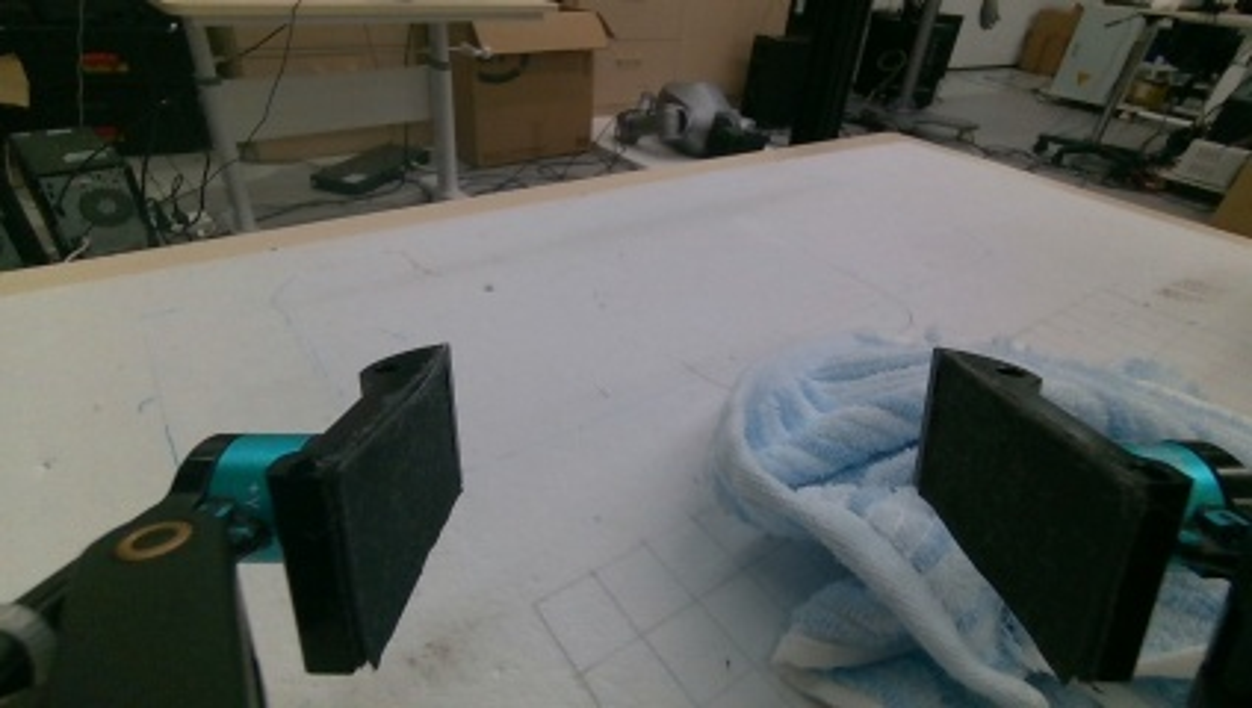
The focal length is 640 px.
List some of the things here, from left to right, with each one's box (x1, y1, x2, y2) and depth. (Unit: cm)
1. white desk: [0, 139, 1252, 708]; 30.2 cm
2. black speaker: [9, 127, 156, 260]; 125.3 cm
3. brown cardboard box: [452, 12, 608, 165]; 236.2 cm
4. brown cardboard box: [594, 38, 682, 115]; 281.7 cm
5. black speaker: [741, 35, 809, 127]; 284.7 cm
6. brown cardboard box: [1019, 6, 1084, 77]; 419.0 cm

